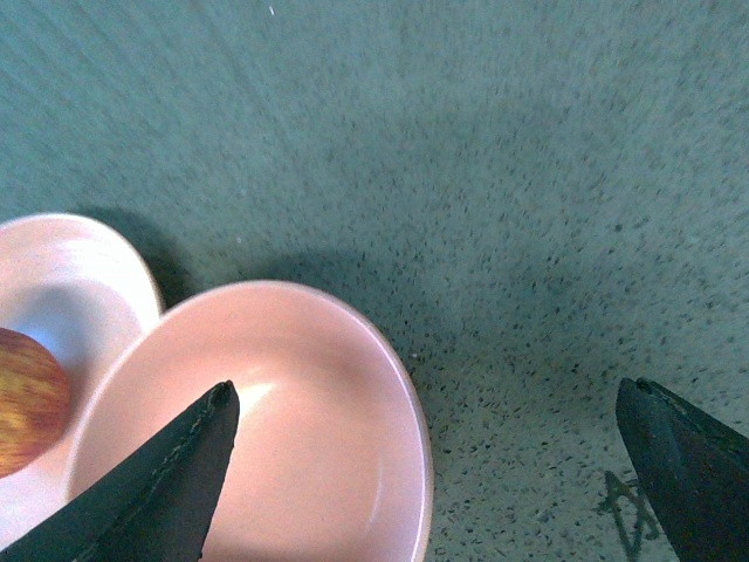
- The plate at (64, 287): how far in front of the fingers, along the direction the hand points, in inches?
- 6.3 inches ahead.
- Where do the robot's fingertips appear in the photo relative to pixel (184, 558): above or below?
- The robot's fingertips appear above pixel (184, 558) in the photo.
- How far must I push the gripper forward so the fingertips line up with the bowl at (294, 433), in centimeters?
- About 7.2 centimeters along the axis.
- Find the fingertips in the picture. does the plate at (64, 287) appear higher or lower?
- In the picture, the plate at (64, 287) appears higher than the fingertips.
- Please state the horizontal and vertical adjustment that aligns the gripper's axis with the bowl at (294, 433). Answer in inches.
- The in-plane displacement from the gripper axis to the bowl at (294, 433) amounts to 1.8 inches to the left and 3.6 inches down.
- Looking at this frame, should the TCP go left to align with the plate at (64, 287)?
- yes
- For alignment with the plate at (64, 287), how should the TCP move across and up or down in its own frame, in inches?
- Aligning the claw with the plate at (64, 287) in the gripper's own frame takes 7.6 inches to the left and 2.7 inches down.
